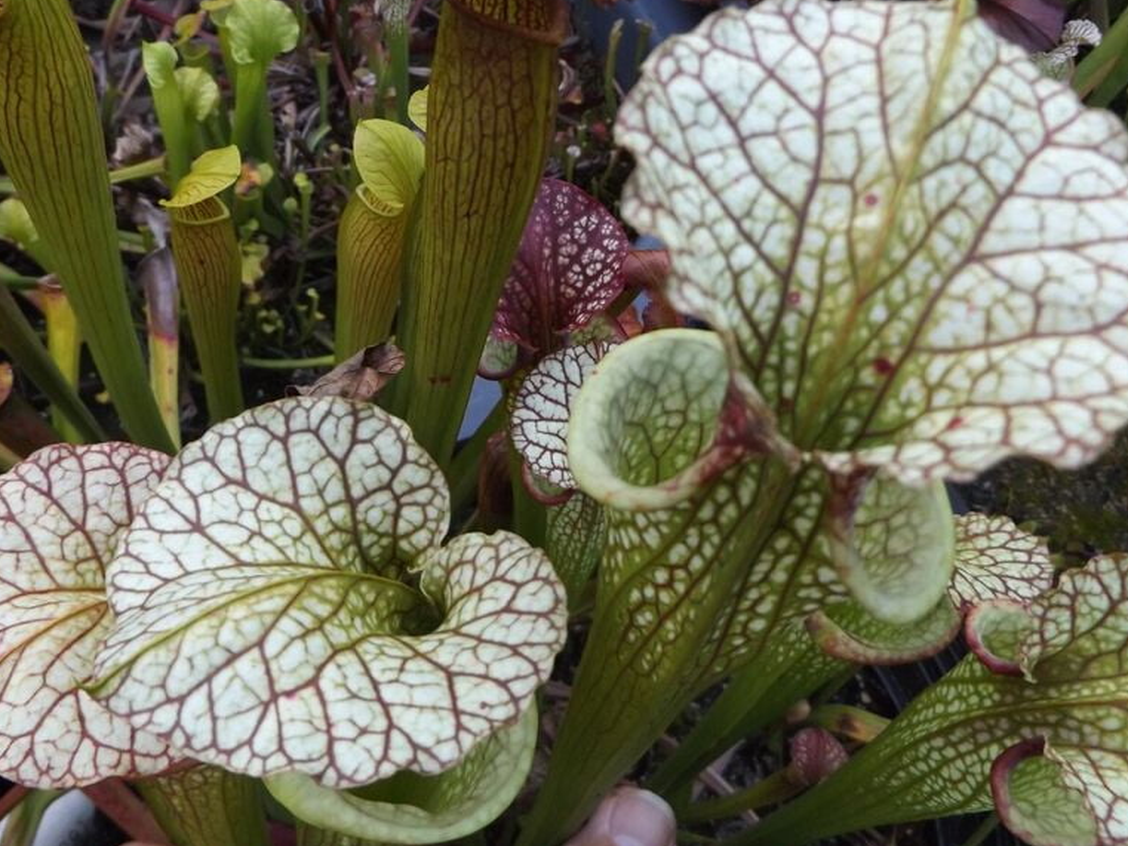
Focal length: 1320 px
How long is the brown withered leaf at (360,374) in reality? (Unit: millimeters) 33mm.
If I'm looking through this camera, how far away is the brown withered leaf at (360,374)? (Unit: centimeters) 40cm.
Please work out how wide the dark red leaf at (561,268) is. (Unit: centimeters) 4cm.
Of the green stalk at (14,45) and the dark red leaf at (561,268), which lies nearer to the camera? The green stalk.
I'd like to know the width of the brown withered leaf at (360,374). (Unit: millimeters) 14mm.
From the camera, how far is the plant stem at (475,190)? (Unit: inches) 14in.
